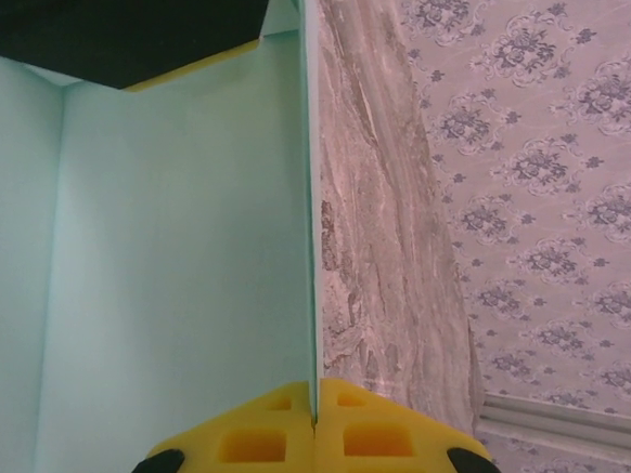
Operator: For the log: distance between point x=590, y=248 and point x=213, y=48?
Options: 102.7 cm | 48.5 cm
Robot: 48.5 cm
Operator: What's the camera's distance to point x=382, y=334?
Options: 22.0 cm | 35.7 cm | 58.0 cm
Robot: 35.7 cm
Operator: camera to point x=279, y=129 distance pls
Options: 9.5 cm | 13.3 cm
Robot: 13.3 cm
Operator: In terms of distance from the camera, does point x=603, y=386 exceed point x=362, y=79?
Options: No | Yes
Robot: Yes
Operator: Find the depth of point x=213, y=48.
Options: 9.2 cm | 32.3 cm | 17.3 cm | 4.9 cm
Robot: 9.2 cm
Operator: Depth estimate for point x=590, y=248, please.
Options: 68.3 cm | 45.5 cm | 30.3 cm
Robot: 45.5 cm
